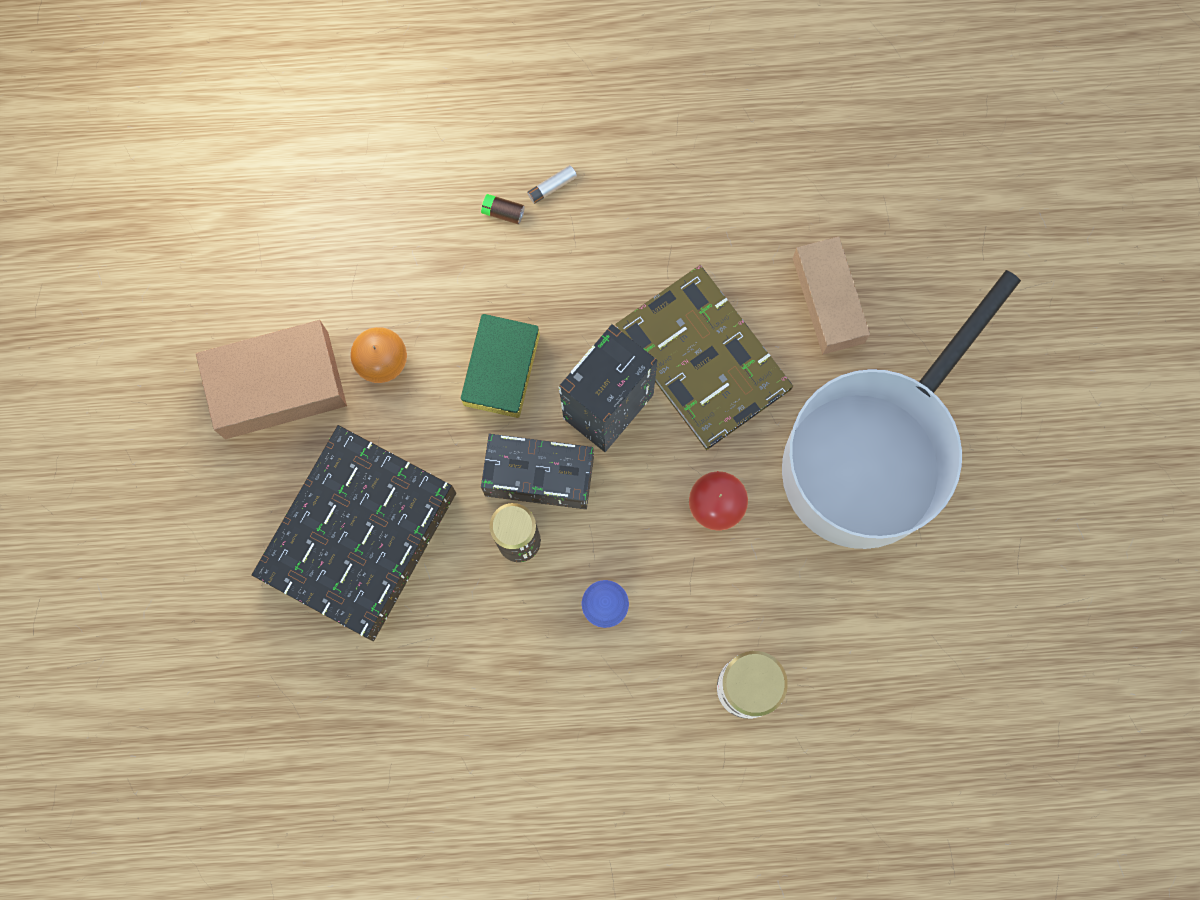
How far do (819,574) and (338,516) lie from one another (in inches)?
23.01

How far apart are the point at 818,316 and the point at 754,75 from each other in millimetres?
346

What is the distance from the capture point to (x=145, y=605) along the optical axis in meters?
1.93

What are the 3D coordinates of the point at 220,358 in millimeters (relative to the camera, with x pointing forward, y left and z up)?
(1927, 461, 111)

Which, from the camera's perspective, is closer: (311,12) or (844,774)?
(844,774)

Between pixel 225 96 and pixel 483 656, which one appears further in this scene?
pixel 225 96

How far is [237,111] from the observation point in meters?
2.05

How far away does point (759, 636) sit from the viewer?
1918mm

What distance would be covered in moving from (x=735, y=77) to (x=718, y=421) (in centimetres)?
46.1

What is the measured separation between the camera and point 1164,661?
1909 millimetres

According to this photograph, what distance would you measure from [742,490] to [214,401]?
64.5 centimetres

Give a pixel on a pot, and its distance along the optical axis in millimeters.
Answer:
(880, 446), 1957 millimeters

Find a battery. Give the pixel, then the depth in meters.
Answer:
[552, 184], 2.011 meters

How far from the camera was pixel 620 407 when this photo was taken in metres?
1.81

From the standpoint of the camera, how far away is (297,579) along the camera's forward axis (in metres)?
1.88

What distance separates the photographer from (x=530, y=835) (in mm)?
1876

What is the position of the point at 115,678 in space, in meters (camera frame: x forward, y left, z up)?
(1.915, 0.584, -0.276)

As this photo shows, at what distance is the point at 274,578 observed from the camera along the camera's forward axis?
187.6 cm
